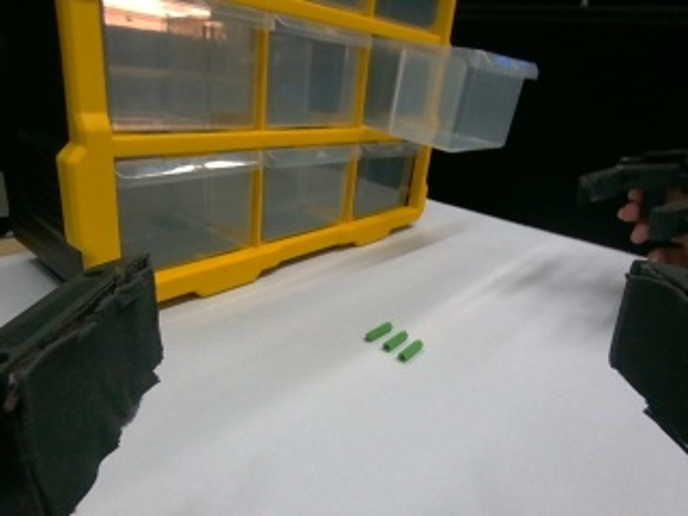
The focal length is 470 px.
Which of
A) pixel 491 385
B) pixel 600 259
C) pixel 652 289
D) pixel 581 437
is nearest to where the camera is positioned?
pixel 652 289

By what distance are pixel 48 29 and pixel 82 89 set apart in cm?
4.1

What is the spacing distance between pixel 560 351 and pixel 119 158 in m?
0.324

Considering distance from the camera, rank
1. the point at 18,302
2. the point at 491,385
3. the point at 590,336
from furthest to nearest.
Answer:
1. the point at 590,336
2. the point at 18,302
3. the point at 491,385

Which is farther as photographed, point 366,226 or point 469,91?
point 366,226

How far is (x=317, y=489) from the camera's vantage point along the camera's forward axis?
204 mm

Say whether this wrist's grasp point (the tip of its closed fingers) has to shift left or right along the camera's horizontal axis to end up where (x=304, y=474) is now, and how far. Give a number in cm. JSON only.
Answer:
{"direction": "left", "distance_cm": 2.7}

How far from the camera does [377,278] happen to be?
1.391ft

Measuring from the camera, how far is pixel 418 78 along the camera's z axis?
0.399 metres

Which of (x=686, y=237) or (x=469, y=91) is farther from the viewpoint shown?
(x=686, y=237)

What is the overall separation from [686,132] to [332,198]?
1.005m

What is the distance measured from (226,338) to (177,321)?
4.0cm

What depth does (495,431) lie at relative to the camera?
252 mm

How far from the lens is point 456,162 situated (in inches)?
55.46

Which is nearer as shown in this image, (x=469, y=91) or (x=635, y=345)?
(x=635, y=345)

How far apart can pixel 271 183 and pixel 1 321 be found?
0.211 meters

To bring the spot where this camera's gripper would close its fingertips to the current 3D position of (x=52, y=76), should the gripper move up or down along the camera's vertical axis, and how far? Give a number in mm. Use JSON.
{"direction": "up", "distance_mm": 110}

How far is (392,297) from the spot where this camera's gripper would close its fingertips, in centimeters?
27.9

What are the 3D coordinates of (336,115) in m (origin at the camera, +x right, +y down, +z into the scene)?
(-0.007, -0.129, 0.422)

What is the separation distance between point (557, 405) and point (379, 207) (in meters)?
0.301

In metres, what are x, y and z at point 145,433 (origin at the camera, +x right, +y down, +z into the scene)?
(-0.095, 0.084, 0.222)

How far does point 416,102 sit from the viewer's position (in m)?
0.406

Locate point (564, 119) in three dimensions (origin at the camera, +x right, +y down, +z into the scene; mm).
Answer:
(562, -354, 1188)

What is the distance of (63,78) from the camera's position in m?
0.252

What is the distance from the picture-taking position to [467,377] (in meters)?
0.295

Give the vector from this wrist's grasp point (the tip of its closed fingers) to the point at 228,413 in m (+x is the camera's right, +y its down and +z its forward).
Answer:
(-0.069, 0.073, 0.127)

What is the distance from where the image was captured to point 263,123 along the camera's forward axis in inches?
14.05
